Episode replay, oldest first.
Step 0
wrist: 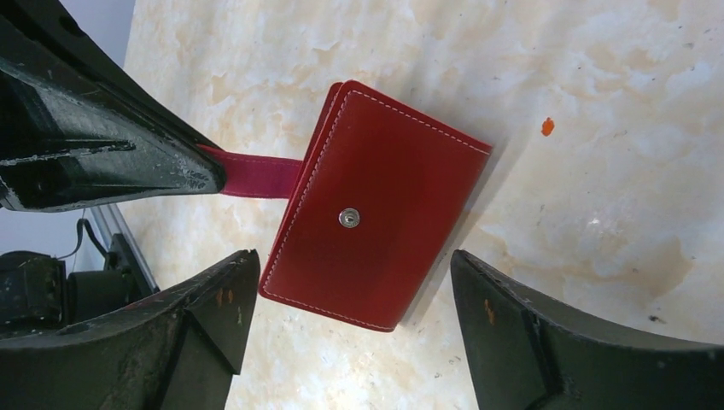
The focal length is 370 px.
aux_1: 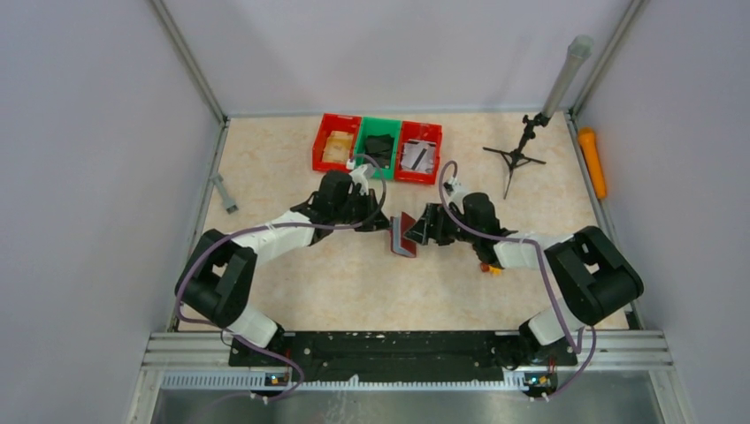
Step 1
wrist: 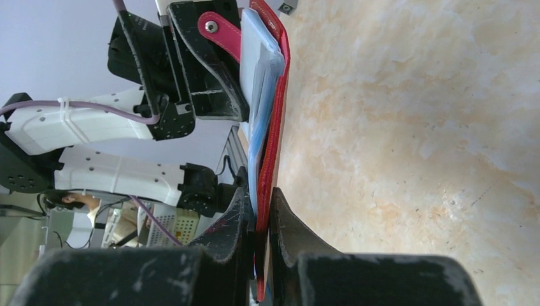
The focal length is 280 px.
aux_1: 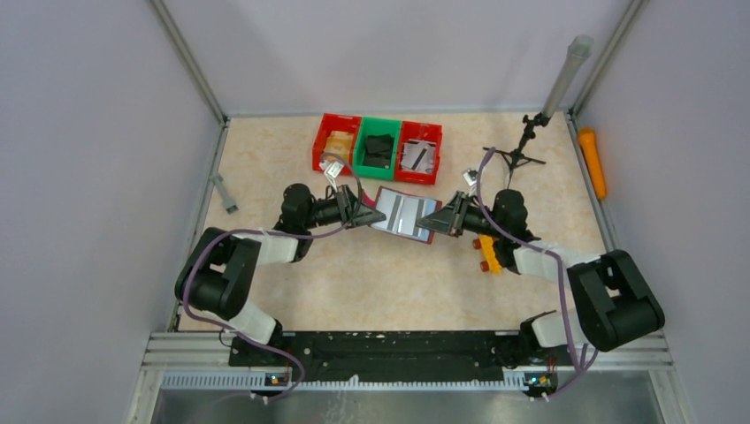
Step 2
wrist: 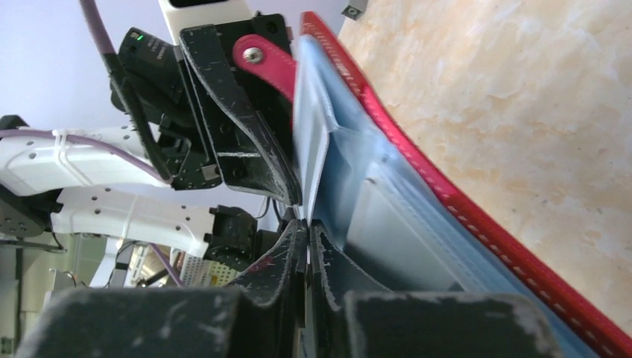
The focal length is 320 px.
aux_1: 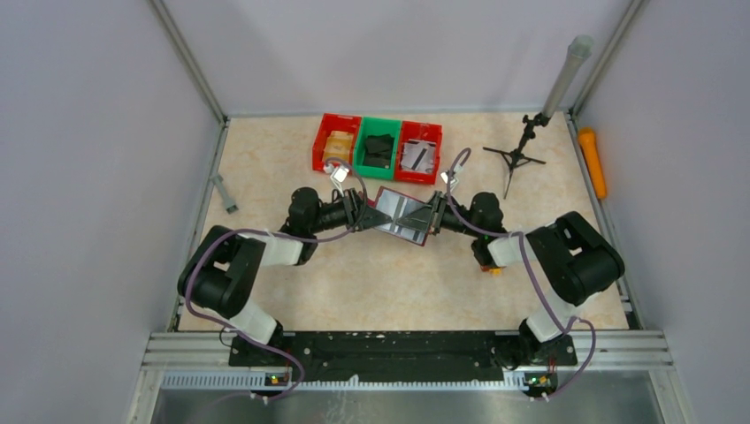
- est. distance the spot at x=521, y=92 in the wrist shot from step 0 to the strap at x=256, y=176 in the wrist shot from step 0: 123 mm.
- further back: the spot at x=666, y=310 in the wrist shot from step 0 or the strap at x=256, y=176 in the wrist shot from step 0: The strap at x=256, y=176 in the wrist shot from step 0.
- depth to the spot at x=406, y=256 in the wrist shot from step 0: 173 mm.
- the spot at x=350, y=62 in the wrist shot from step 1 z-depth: 370 mm.
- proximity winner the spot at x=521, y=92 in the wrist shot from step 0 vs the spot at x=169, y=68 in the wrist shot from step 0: The spot at x=521, y=92 in the wrist shot from step 0.
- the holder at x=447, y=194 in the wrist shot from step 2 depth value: 91 mm.
